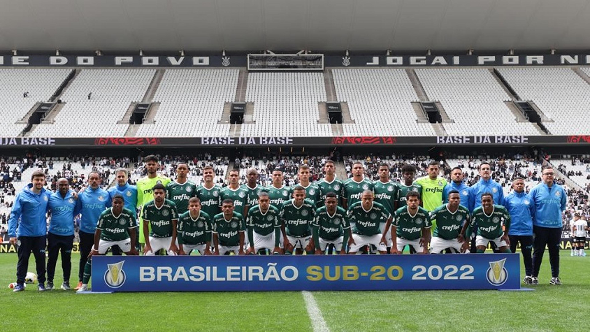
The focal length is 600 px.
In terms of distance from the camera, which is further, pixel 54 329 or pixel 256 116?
pixel 256 116

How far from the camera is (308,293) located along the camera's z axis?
28.2 ft

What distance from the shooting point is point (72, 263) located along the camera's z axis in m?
17.8

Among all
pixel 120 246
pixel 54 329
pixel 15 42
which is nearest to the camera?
pixel 54 329

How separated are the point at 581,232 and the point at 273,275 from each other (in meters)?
15.0

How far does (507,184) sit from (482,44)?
14.6 m

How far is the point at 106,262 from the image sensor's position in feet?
28.8

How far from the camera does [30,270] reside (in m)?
14.7

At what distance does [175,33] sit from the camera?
42.5 meters

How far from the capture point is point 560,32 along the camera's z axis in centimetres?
4328

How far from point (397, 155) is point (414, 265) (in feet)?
102

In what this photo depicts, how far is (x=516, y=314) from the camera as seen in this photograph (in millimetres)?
6746

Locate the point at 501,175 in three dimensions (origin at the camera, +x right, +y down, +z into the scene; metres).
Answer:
(12.23, 0.55, 35.41)

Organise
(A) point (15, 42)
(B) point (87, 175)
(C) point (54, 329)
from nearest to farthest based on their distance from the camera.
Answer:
(C) point (54, 329), (B) point (87, 175), (A) point (15, 42)

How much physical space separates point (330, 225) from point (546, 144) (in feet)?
105

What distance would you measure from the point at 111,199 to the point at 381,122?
102ft

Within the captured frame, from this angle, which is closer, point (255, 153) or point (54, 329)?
point (54, 329)

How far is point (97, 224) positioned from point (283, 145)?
29.1 metres

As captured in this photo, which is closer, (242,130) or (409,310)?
(409,310)

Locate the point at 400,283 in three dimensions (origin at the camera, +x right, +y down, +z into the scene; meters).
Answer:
(1.57, 1.74, 8.90)

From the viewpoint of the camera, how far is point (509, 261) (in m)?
8.89

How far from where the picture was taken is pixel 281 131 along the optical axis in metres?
38.6

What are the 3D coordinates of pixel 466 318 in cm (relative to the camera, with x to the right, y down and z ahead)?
(187, 166, 652)
